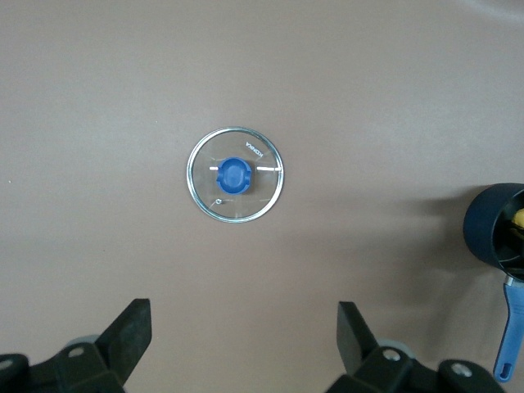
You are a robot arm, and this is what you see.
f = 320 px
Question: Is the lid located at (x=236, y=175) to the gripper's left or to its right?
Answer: left

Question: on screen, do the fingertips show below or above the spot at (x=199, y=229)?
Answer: below

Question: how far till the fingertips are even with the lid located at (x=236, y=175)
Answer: 36.0 cm

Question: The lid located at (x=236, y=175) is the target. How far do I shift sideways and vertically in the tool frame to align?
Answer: 3.6 cm left, 7.1 cm up

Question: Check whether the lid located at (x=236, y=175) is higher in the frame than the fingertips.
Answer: yes

